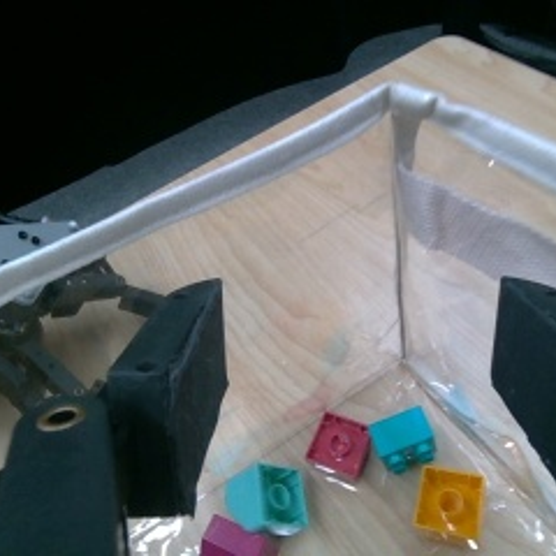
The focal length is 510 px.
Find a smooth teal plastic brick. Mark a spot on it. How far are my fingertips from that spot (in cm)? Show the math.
Where the fingertips would meet: at (356, 307), depth ≈ 11.2 cm
Smooth teal plastic brick: at (265, 492), depth ≈ 26.8 cm
Forward = object depth − fingertip depth = 26.8 − 11.2 = 15.6 cm
Right of the fingertips ≈ -3.6 cm
Down from the fingertips ≈ 10.8 cm
Straight-line distance = √(forward² + right² + down²) = √(15.6² + (-3.6)² + 10.8²) = 19.3 cm
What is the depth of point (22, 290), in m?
0.147
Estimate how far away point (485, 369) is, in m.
0.320
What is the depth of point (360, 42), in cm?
154.8
